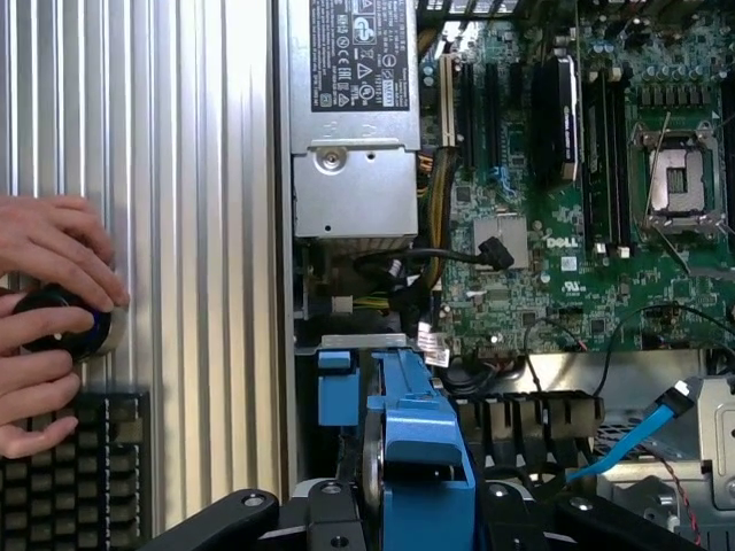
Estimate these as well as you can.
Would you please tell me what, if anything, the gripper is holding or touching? The gripper's black fingers are around a blue plastic part, though it's hard to tell how firmly they hold it.
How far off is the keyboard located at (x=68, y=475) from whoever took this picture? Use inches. 13.9
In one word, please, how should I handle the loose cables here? Gently
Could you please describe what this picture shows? An open Dell computer with a green circuit board, a metal power supply and loose cables sits beside a ridged metal surface, where a pair of hands holds a round black object next to a black keyboard.
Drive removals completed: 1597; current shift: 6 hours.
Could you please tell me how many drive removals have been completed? 1597 drive removals
